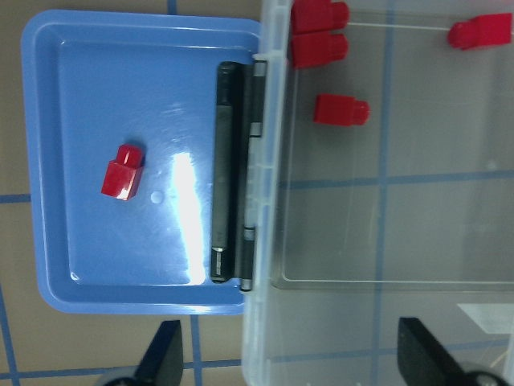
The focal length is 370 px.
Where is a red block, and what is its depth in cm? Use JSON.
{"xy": [124, 172], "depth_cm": 40.6}
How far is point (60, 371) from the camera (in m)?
0.485
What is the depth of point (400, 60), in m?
0.423
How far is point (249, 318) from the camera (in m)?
0.301
